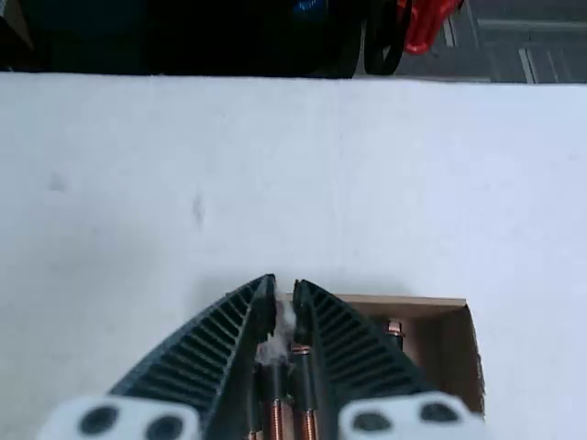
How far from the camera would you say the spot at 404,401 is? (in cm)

8.0

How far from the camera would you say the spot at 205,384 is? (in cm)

8.7

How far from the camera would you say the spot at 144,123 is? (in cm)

33.7

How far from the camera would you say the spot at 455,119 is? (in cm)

35.6

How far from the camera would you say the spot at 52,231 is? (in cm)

30.5

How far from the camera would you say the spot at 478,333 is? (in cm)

30.1

